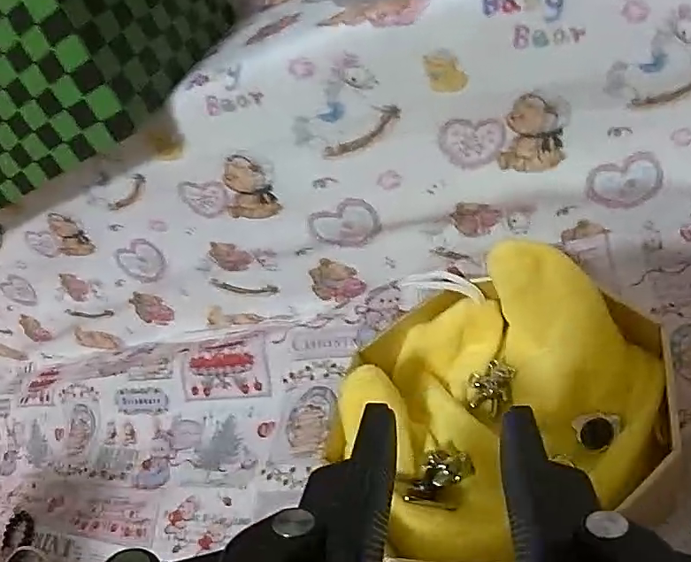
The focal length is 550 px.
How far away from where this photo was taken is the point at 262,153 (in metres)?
0.241

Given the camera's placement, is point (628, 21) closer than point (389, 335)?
Yes

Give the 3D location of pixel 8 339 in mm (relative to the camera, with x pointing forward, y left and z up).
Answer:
(410, 300, -49)

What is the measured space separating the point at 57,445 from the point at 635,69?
0.393m

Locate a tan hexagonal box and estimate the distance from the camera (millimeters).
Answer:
[672,469], 129 millimeters

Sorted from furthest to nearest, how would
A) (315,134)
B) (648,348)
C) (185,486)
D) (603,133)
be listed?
(185,486) > (315,134) > (603,133) > (648,348)

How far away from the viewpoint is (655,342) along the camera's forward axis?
6.39 inches

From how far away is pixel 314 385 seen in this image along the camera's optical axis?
10.39 inches

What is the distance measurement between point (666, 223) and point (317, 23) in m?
0.184

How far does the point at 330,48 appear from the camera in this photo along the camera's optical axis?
20.1 centimetres

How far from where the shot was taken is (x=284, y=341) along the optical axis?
10.78 inches

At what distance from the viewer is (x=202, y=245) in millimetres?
291

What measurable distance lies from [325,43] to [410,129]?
51 millimetres

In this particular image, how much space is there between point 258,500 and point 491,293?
13.8 centimetres

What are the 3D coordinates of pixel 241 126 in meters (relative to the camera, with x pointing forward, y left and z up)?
(0.232, 0.047, 0.068)

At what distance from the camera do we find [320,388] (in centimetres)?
26.1

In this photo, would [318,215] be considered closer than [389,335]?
No

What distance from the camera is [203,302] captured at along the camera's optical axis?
32.8 centimetres
